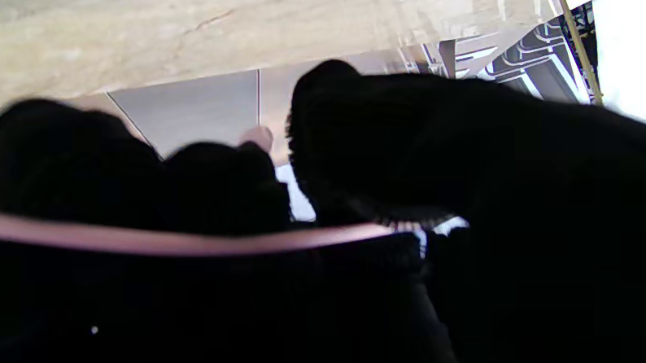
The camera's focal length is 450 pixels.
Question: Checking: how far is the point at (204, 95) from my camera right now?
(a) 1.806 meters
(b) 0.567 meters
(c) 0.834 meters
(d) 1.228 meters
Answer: b

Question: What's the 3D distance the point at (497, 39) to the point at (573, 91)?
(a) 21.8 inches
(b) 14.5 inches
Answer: b

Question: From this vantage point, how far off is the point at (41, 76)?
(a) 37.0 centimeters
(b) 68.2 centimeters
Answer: a

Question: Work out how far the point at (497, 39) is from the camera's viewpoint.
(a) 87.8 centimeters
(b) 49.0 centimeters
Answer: a

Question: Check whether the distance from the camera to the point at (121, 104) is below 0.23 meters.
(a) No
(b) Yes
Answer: a

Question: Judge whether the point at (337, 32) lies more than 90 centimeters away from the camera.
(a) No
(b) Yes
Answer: a

